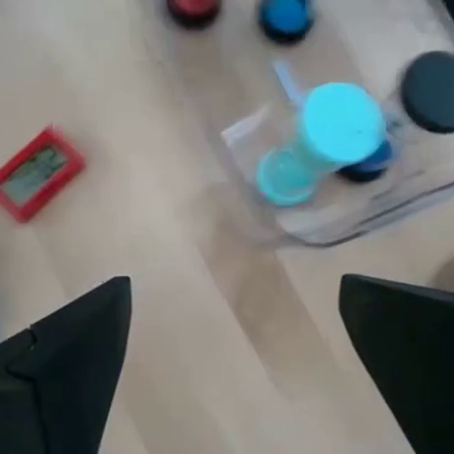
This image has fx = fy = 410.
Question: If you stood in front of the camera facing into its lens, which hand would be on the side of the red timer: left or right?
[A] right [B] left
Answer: A

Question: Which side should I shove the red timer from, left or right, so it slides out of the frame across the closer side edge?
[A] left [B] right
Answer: B

